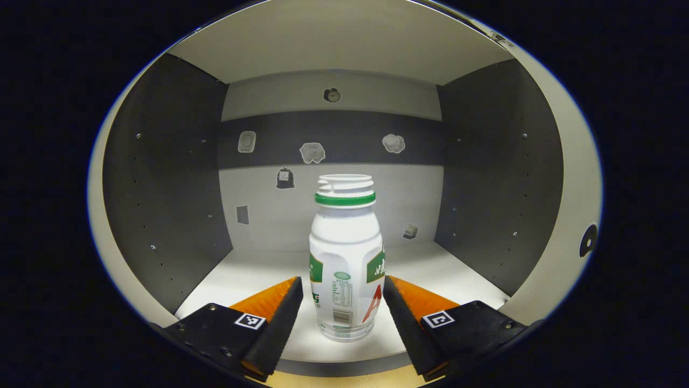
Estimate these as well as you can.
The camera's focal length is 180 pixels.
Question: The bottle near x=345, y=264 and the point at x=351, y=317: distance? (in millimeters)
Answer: Around 64 millimeters.

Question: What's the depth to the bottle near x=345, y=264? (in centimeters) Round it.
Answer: Around 9 centimeters.

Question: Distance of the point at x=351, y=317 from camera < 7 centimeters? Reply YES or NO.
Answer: NO.

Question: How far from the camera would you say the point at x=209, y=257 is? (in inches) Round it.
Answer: Around 9 inches.

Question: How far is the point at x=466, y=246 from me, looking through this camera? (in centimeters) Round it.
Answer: Around 26 centimeters.

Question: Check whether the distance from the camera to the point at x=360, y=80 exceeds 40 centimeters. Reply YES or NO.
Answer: NO.

